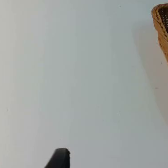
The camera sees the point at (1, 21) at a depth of 64.9cm.
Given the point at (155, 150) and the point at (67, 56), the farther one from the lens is the point at (67, 56).
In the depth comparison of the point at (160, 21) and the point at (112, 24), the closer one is the point at (160, 21).
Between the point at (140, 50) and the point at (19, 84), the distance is 26.7cm.
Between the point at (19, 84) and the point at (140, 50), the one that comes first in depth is the point at (19, 84).
